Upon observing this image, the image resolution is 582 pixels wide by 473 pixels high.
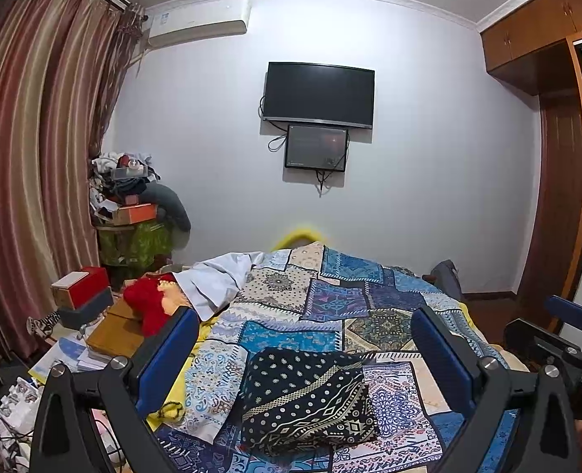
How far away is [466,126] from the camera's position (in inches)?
59.51

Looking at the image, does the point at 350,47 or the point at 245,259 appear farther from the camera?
the point at 350,47

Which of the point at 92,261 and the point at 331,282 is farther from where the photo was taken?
the point at 92,261

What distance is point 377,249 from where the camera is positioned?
1.809 m

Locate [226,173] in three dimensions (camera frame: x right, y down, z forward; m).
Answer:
(-0.462, -0.449, 1.747)

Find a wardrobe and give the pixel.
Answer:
(561, 175)

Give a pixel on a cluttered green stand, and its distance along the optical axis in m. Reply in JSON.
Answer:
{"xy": [134, 226], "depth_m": 1.373}

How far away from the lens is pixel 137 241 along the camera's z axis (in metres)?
1.406

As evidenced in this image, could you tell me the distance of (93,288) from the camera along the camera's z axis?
867 mm

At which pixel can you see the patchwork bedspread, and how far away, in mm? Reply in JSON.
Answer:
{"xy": [345, 300], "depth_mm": 819}

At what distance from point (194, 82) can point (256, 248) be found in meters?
1.377

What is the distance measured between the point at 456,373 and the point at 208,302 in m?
0.777

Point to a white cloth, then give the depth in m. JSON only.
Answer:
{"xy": [217, 280], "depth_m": 0.854}

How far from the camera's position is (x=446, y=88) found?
1456 millimetres

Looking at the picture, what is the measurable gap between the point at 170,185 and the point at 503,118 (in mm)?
2827

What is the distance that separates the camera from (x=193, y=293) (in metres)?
0.742

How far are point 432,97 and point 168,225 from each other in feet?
7.191

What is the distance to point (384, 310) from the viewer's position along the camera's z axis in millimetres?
695

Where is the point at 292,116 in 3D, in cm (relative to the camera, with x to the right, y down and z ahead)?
(0.4, -79.3, 156.5)

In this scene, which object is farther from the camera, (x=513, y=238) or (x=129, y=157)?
(x=513, y=238)

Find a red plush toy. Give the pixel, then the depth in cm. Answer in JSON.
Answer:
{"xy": [148, 305], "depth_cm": 61.5}

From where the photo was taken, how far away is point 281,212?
1.792 m
